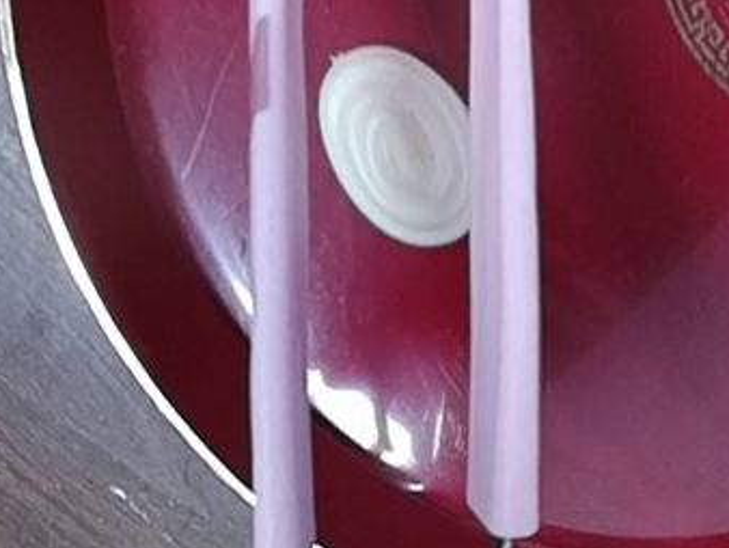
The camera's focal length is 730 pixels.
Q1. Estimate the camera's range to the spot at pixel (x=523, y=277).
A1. approximately 80 millimetres

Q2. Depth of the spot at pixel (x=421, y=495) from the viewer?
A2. approximately 152 millimetres

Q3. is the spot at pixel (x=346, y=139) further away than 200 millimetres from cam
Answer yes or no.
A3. no

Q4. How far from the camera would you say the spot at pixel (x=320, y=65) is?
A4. approximately 131 millimetres

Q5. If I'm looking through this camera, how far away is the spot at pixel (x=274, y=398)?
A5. approximately 81 millimetres

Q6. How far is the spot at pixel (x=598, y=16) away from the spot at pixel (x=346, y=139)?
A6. approximately 53 millimetres

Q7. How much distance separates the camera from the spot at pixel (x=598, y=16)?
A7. approximately 125 millimetres

